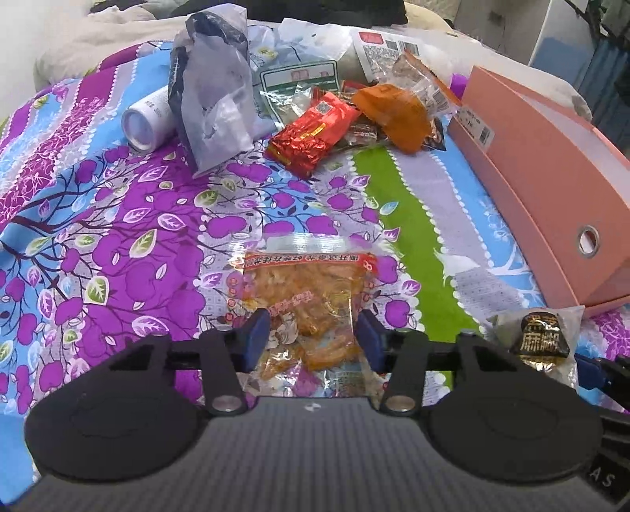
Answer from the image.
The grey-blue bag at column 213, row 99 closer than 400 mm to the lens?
Yep
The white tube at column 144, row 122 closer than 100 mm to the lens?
Nope
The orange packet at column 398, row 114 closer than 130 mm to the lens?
Nope
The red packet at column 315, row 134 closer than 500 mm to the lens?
Yep
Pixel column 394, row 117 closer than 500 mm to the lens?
Yep
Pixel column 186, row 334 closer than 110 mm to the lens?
Nope
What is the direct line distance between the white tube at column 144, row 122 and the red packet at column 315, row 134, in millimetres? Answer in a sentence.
That's roughly 181 mm.
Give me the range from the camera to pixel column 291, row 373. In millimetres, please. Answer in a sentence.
I'd say 145 mm.
